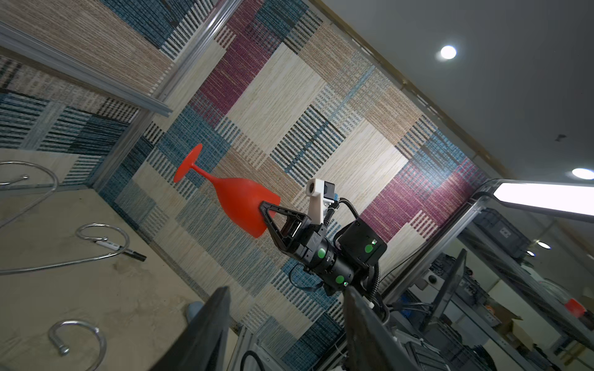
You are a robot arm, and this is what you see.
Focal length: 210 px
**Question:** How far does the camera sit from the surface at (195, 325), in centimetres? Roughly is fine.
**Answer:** It's about 7 centimetres away.

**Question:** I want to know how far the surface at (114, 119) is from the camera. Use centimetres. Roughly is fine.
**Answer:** It's 67 centimetres away.

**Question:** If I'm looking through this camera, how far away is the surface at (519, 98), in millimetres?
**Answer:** The depth is 1555 millimetres.

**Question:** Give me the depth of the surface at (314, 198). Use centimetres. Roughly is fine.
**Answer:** It's 39 centimetres away.

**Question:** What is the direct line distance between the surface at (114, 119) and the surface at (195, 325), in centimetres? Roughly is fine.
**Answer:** Approximately 83 centimetres.

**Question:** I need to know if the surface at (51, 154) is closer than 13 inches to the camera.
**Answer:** no

